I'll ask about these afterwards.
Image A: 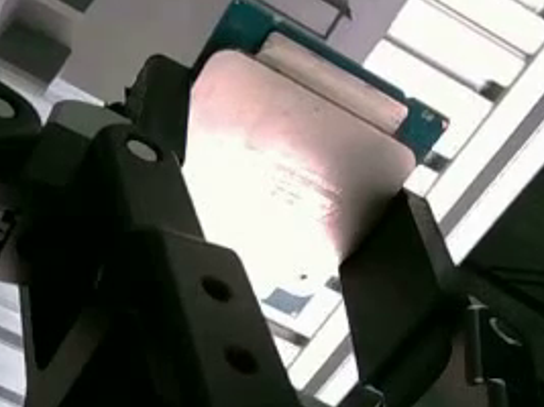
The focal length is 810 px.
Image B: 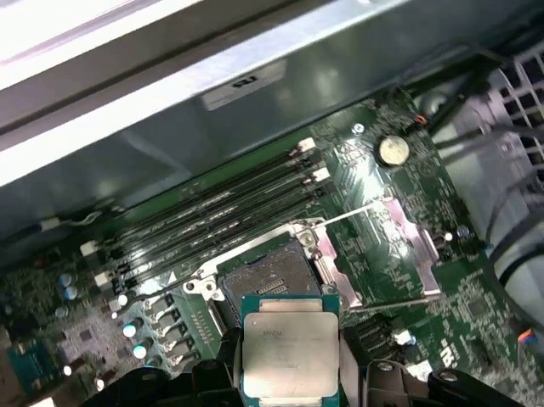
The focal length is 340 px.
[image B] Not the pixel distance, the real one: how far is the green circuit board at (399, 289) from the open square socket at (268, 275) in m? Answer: 0.091 metres
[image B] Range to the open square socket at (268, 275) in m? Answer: It's 0.221 metres away.
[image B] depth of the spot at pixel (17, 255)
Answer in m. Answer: It's about 0.193 metres away.
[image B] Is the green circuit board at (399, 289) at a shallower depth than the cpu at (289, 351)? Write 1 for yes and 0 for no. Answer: 0
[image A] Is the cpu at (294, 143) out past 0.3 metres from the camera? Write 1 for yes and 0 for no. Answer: 0
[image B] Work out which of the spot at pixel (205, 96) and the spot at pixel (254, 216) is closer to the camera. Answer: The spot at pixel (205, 96), I think.
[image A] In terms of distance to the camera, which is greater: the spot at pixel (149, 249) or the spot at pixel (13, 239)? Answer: I think the spot at pixel (13, 239).
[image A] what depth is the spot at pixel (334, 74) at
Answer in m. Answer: 0.143 metres, roughly.
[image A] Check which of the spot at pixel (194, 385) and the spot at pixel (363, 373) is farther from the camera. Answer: The spot at pixel (363, 373) is the more distant one.
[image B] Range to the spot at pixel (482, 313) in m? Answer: I'd say 0.231 metres.
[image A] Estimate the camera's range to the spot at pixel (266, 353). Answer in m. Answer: 0.084 metres from the camera.
